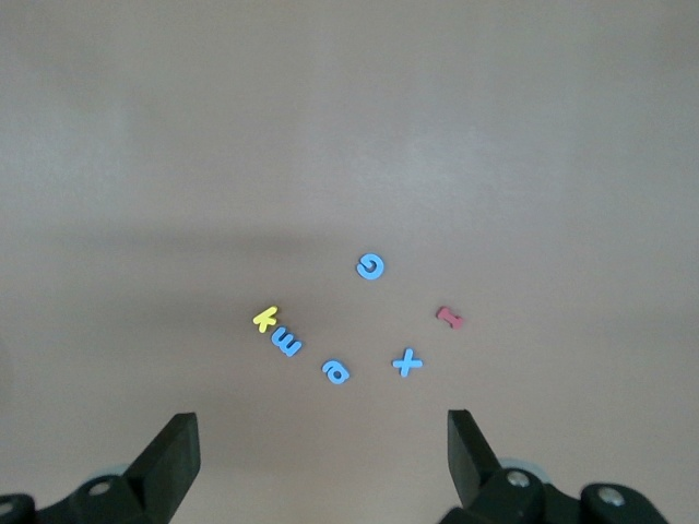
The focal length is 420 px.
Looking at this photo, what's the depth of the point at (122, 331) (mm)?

The camera is 543 millimeters from the point at (122, 331).

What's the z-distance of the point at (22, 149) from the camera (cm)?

About 50.8 centimeters from the camera.

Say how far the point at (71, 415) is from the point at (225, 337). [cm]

roughly 23.9 centimeters

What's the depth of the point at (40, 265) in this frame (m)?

Close to 0.530 meters.

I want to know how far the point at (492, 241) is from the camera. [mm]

Maybe 526 millimeters.

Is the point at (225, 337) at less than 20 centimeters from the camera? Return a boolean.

false

